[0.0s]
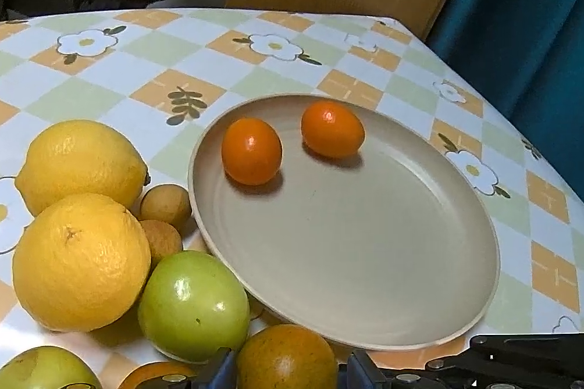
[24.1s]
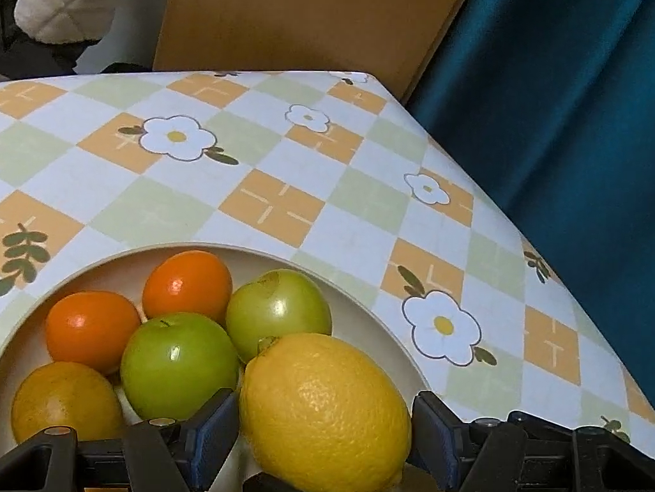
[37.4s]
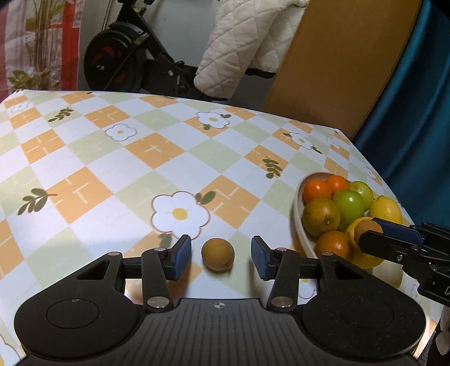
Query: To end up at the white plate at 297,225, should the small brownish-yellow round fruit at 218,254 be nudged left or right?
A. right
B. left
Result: A.
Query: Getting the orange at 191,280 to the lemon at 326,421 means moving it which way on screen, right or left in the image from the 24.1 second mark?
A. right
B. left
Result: A.
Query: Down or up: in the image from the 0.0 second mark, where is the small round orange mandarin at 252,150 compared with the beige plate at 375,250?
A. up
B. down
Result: A.
